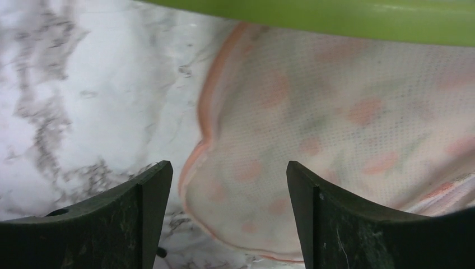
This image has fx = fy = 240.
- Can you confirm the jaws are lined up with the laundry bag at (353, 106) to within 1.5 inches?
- No
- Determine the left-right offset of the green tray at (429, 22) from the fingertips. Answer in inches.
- Estimate: 4.0 inches to the right.
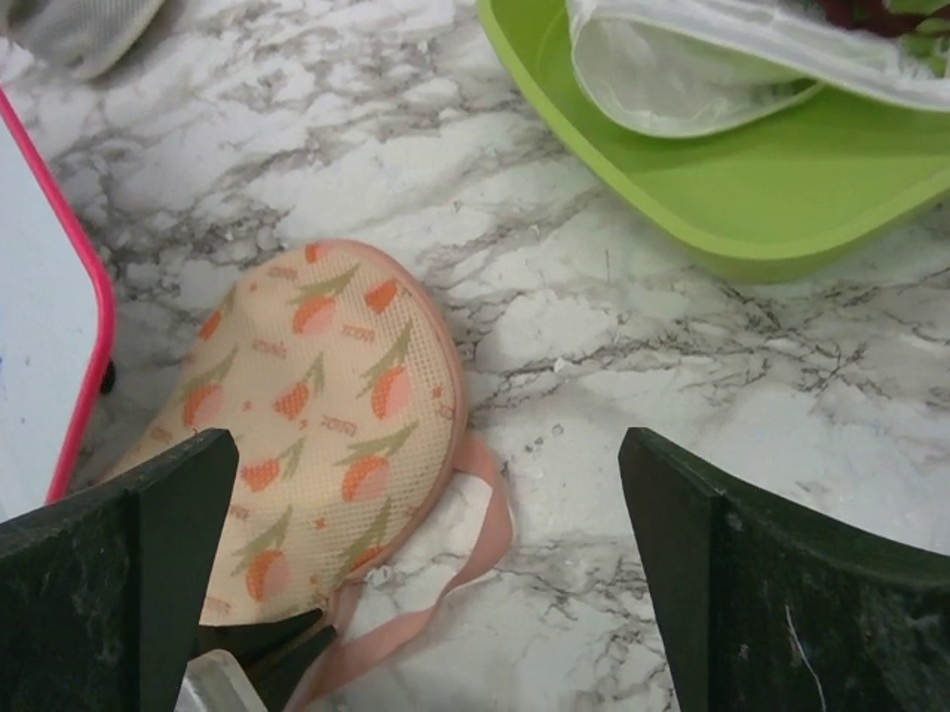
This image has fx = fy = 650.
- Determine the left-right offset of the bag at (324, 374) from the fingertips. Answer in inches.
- Estimate: 2.5 inches to the left.
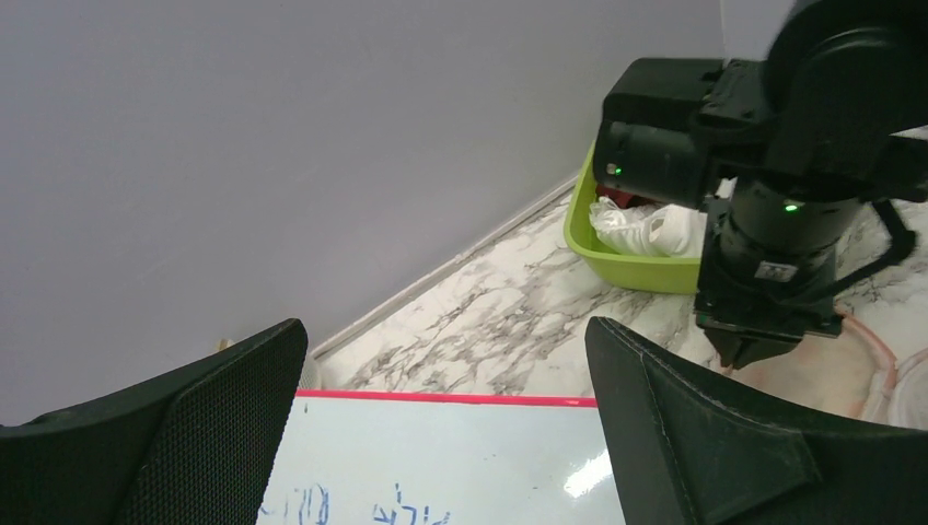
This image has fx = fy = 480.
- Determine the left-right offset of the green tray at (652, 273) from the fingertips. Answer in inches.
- Estimate: 8.1 inches to the right.
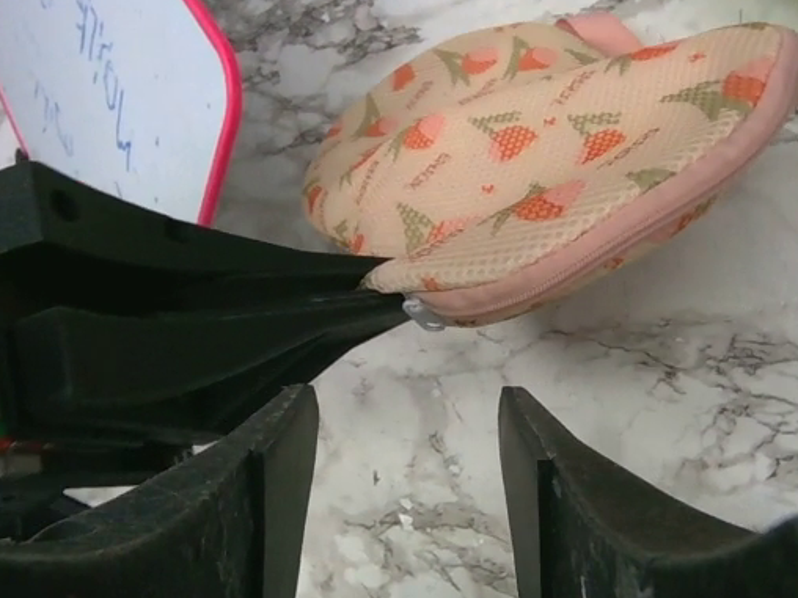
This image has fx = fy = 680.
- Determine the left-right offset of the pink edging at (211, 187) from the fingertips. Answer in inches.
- Estimate: 3.9 inches to the left.
